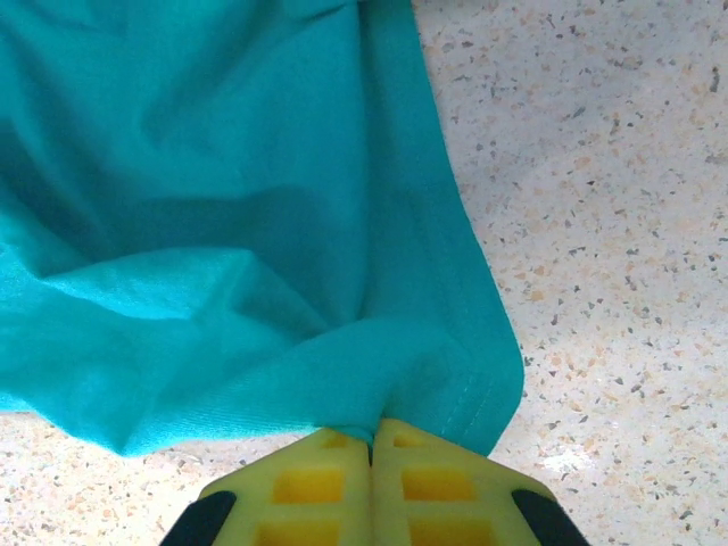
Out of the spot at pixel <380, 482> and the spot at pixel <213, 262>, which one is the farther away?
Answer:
the spot at pixel <213, 262>
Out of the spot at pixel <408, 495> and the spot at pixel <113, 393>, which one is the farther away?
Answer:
the spot at pixel <113, 393>
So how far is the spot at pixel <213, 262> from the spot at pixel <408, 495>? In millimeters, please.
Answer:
109 mm
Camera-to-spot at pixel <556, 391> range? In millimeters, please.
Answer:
153 mm
